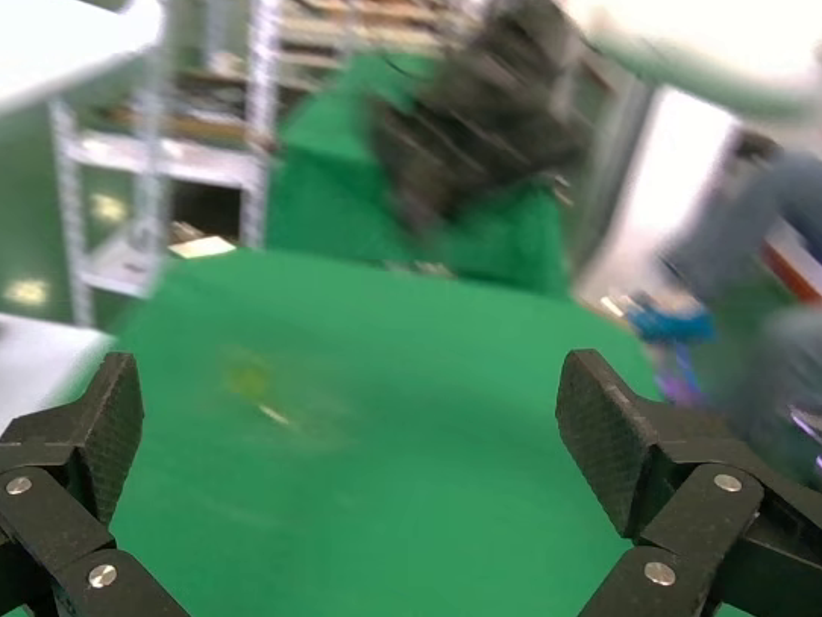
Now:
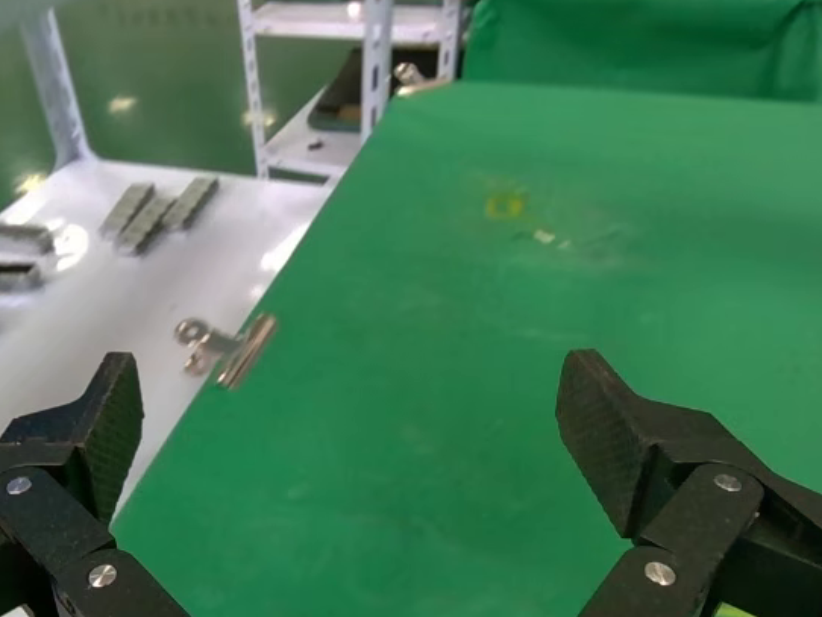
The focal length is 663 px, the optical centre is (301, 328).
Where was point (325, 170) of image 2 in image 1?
[138, 291]
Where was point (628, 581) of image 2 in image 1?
on the gripper
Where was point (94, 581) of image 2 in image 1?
on the gripper
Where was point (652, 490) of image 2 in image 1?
on the gripper
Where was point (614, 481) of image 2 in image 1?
on the gripper
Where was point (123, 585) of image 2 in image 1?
on the gripper
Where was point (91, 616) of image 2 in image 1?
on the gripper
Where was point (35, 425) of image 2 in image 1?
on the gripper
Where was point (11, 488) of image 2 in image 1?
on the gripper
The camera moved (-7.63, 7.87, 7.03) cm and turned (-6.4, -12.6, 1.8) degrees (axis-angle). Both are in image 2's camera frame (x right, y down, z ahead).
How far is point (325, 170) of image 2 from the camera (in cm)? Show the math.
Match in image 1: (138, 291)
Lens distortion: small
With the camera's turn undone = (138, 291) rotated by (6.4, 12.6, -1.8) degrees = (284, 221)
Shift in y = 221 - 170 = 51 px
Pixels from centre = 221 - 328 = -107 px
Depth = (focal length · move down - pixels from centre · move ahead) / shift = (663 · 7.87 - (-107) · 7.03) / 51 = (5217.81 - (-752.21)) / 51 = 5970.02 / 51 = 117.1 cm
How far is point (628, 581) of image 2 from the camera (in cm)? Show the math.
Match in image 1: it moves with the camera, so can't triangulate
Depth by eye ≈ 8.4 cm
